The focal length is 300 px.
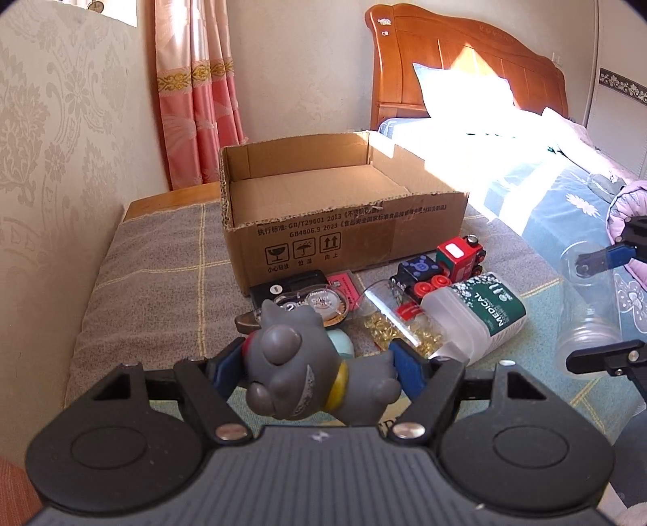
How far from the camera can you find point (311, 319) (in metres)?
0.128

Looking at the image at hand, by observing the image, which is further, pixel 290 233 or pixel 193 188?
pixel 193 188

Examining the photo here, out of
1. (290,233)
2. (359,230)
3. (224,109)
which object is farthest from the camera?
(224,109)

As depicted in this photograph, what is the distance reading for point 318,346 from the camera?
0.381 ft

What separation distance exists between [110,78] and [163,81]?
0.339 meters

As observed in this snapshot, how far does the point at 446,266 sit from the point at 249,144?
13.11 inches

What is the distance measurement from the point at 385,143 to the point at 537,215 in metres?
0.515

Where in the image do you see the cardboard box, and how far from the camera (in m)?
[347,238], 0.276 m

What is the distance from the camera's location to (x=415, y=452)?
0.171ft

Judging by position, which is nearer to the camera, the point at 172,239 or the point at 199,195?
the point at 172,239

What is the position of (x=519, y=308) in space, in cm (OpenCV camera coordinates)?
(16.8, 3.1, 21.4)

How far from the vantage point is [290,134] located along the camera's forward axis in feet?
4.621

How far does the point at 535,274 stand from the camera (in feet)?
1.009

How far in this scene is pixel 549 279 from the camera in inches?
11.83

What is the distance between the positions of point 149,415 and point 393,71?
1526 millimetres

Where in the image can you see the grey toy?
(297, 370)

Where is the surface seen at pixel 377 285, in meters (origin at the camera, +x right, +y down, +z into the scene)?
(0.045, 0.011, 0.235)

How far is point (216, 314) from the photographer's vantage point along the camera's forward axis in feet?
0.873

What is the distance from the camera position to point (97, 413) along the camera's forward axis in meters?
0.056
